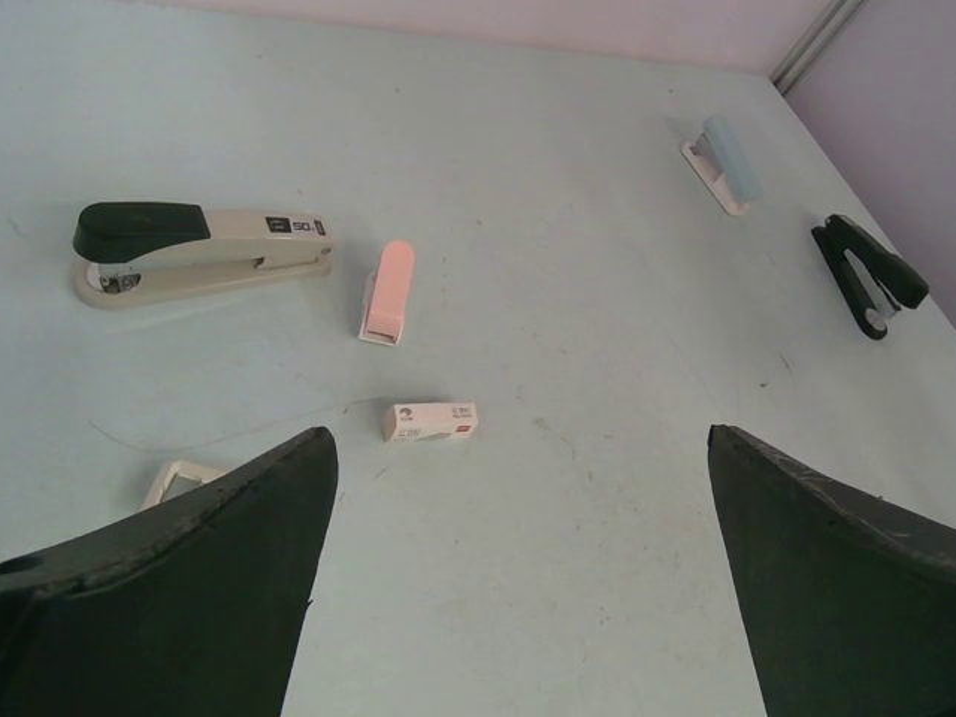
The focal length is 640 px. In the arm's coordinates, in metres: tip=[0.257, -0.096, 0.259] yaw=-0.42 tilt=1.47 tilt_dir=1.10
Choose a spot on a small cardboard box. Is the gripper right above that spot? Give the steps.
Small cardboard box: pixel (416, 421)
Going straight down, the gripper lands at: (348, 633)
Gap right in the image ~ 0.019 m
Gap up in the image ~ 0.118 m
Image right, in the arm's axes = (cos(yaw), sin(yaw)) = (cos(-0.42), sin(-0.42)) = (0.913, -0.408)
Image up, in the arm's axes = (-sin(yaw), cos(yaw)) = (0.408, 0.913)
Move = gap right * image right + gap up * image up = 0.019 * (0.913, -0.408) + 0.118 * (0.408, 0.913) = (0.065, 0.100) m
New position = tip + move = (0.257, -0.096) + (0.065, 0.100) = (0.322, 0.004) m
Distance to move = sqrt(0.065**2 + 0.100**2) = 0.119 m
Lined up (within 0.02 m)? 0.119 >= 0.02, so no
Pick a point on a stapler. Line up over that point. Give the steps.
Stapler: pixel (166, 250)
Going straight down, the gripper lands at: (348, 633)
Gap right in the image ~ -0.139 m
Gap up in the image ~ 0.190 m
Image right, in the arm's axes = (cos(yaw), sin(yaw)) = (cos(-0.42), sin(-0.42)) = (0.913, -0.408)
Image up, in the arm's axes = (-sin(yaw), cos(yaw)) = (0.408, 0.913)
Move = gap right * image right + gap up * image up = -0.139 * (0.913, -0.408) + 0.190 * (0.408, 0.913) = (-0.049, 0.230) m
New position = tip + move = (0.257, -0.096) + (-0.049, 0.230) = (0.208, 0.134) m
Distance to move = sqrt((-0.049)**2 + 0.230**2) = 0.235 m
Lined up already (within 0.02 m)? 0.235 >= 0.02, so no
